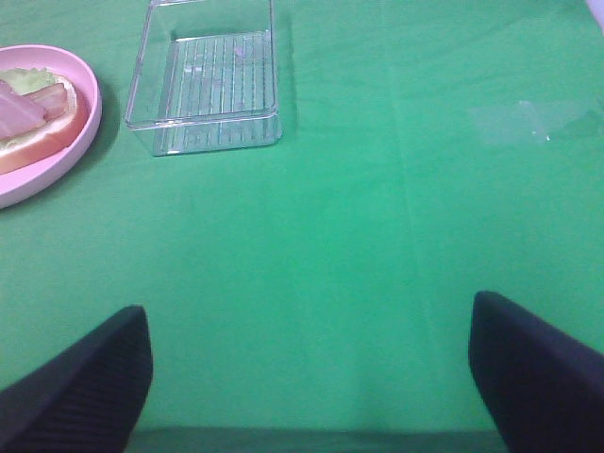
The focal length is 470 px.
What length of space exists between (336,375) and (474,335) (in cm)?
22.1

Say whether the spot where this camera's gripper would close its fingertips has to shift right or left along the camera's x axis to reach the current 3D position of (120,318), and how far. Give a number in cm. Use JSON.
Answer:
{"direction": "left", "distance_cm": 4.1}

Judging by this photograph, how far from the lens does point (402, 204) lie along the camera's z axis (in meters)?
0.39

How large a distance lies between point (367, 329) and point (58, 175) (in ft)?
0.98

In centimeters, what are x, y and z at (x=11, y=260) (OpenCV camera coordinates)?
(-23.8, 4.2, 39.0)

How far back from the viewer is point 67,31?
56.5 centimetres

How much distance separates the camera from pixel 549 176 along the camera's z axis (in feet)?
1.30

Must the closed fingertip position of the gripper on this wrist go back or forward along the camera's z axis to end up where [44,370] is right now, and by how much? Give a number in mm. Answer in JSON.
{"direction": "back", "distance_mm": 32}

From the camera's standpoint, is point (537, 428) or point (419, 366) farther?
point (419, 366)

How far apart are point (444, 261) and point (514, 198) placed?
0.09 meters

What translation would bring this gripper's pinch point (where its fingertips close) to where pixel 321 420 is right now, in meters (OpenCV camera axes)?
(0.012, 0.105, 0.185)

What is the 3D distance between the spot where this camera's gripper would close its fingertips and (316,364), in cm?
21.8

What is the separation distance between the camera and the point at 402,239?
0.37 metres

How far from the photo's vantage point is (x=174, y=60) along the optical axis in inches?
20.46

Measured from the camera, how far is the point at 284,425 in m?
0.31

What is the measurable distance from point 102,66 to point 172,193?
207 millimetres

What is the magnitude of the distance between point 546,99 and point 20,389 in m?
0.47

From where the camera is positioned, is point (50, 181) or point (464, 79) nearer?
point (50, 181)

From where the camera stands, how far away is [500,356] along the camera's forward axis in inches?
4.10

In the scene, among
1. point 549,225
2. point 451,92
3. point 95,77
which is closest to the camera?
point 549,225

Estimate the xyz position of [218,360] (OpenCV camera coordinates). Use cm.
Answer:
(-5.9, 10.6, 33.2)

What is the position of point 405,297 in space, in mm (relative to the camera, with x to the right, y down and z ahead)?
(75, 65, 346)

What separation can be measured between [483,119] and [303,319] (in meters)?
0.25

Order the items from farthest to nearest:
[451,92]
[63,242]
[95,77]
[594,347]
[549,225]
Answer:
[95,77] → [451,92] → [63,242] → [549,225] → [594,347]

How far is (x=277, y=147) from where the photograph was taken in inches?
17.20

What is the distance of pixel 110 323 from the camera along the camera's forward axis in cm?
10.6
